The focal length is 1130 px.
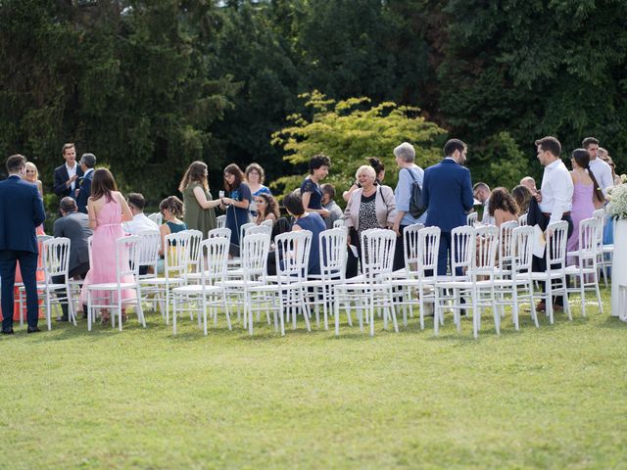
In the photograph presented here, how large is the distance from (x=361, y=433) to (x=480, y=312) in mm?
6047

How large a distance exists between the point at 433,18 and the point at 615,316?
25.2m

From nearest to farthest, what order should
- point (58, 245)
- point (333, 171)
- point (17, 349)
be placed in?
1. point (17, 349)
2. point (58, 245)
3. point (333, 171)

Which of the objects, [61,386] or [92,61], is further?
[92,61]

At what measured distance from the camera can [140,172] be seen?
3438 cm

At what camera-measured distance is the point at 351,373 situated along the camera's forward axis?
9.00 meters

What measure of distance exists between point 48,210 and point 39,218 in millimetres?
27054

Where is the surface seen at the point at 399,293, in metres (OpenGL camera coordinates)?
(0.94, -0.64, -12.44)

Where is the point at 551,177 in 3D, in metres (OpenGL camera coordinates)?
(2.63, 0.64, -12.52)

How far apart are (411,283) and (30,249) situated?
432cm

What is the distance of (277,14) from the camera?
143 ft

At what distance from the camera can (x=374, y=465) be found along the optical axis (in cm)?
613

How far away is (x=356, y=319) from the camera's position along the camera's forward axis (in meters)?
13.1

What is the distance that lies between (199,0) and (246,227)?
21.7 meters

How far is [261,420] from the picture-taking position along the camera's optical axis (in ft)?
24.1

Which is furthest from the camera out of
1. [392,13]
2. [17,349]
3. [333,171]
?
[392,13]

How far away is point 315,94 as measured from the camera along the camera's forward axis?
112 feet

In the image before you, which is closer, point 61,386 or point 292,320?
point 61,386

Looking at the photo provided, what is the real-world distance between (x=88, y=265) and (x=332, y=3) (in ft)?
80.9

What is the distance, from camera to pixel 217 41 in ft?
125

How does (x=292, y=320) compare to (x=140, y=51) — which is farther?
(x=140, y=51)

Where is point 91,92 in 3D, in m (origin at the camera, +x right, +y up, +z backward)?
(-6.30, 4.05, -32.06)

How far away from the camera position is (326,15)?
122ft
